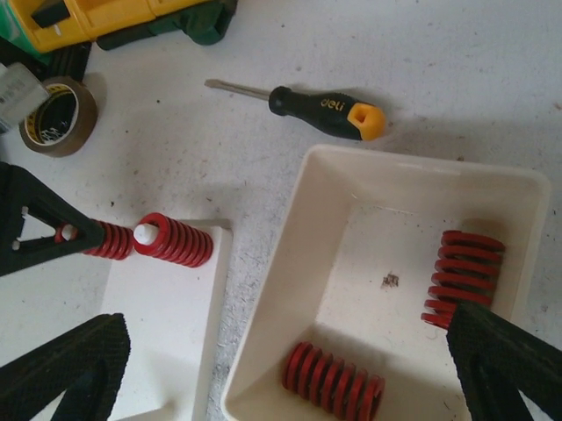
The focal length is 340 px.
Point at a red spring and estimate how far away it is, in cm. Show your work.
Location: (328, 381)
Endpoints: (286, 362), (377, 407)
Apparent size = √((377 − 286)² + (407 − 362)²) = 102 px
Actual size ≈ 5.4 cm
Depth = focal length × actual size / apparent size = 340 × 5.4 / 102 = 18.0 cm
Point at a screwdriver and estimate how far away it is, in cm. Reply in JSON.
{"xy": [338, 114], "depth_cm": 23.3}
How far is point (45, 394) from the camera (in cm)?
6.4
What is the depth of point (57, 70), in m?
0.467
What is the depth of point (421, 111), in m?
0.235
